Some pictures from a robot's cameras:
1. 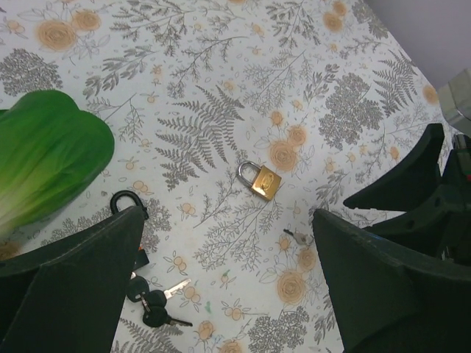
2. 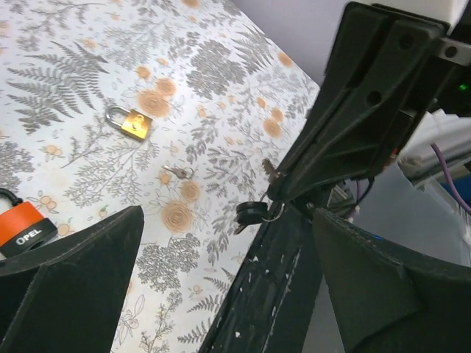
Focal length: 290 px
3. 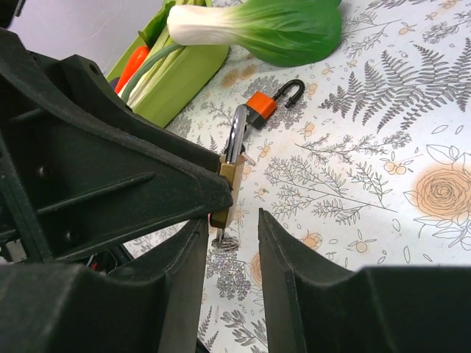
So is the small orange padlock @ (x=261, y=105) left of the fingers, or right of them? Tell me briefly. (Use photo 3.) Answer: The small orange padlock @ (x=261, y=105)? right.
